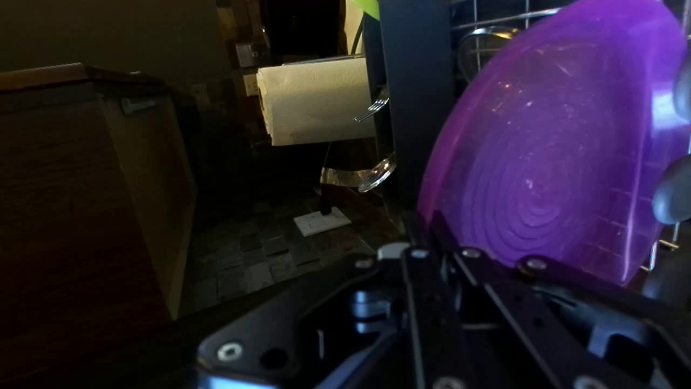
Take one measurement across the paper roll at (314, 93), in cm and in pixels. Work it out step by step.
True size ~ 13.4 cm
Edge pixels: (311, 62), (319, 141)
Size in pixels = sqrt((319 - 311)**2 + (141 - 62)**2) = 79 px
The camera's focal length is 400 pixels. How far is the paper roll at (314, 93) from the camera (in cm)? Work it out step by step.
Depth = focal length * true size / size in pixels = 400 * 13.4 / 79 = 67.8 cm
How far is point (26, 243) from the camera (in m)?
0.522
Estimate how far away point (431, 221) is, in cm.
15.6
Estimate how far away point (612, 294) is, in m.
0.106
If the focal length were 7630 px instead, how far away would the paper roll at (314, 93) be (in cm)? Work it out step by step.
Depth = focal length * true size / size in pixels = 7630 * 13.4 / 79 = 1294.2 cm
